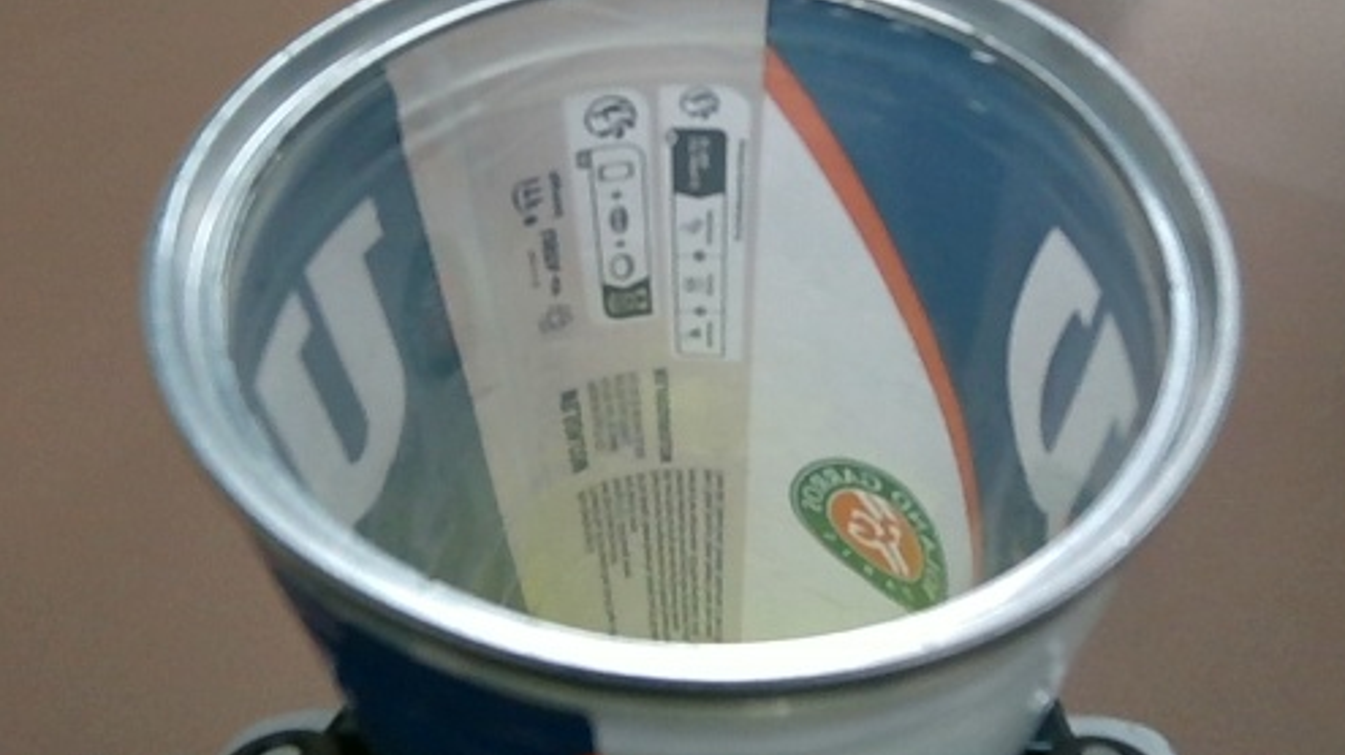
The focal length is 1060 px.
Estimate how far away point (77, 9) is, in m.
0.43
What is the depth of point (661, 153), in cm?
15.1
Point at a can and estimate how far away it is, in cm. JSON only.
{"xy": [688, 329], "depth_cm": 16.6}
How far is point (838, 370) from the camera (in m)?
0.17
